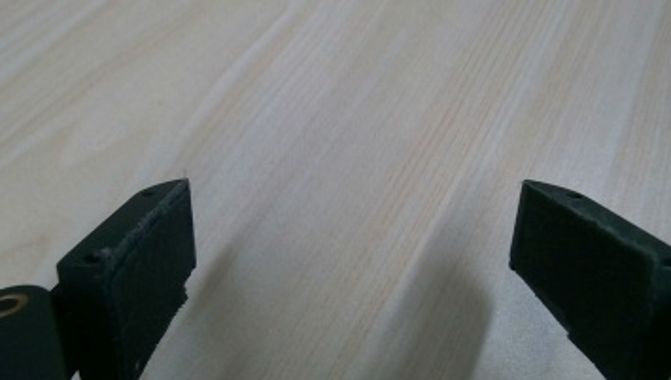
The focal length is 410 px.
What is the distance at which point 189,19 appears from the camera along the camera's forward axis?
14.7 centimetres

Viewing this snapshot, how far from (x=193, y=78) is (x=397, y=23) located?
0.251 feet

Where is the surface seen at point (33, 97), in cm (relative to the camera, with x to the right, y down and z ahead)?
(-10.1, -3.1, 13.0)

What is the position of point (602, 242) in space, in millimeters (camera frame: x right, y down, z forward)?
(46, 9, 73)

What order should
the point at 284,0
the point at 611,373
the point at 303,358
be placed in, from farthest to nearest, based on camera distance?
the point at 284,0 → the point at 303,358 → the point at 611,373

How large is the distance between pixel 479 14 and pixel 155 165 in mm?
128

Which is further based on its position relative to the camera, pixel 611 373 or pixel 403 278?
pixel 403 278

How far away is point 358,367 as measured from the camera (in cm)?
10.4

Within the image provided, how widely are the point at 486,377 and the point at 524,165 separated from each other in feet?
0.207

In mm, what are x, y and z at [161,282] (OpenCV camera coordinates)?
(-34, 18, 78)

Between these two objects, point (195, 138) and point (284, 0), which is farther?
point (284, 0)

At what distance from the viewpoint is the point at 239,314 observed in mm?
107

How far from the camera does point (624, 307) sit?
0.069 m

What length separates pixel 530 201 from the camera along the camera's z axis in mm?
89

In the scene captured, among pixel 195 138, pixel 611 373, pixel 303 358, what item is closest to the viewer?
pixel 611 373

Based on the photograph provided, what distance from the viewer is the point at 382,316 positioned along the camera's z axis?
109 millimetres

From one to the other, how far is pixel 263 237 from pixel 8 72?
0.108 metres

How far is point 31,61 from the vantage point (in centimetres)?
13.6

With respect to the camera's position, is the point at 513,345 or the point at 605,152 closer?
the point at 513,345

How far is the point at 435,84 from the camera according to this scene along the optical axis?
14.1cm

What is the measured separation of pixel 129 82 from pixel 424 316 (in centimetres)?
11.9

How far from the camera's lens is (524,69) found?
5.71 inches
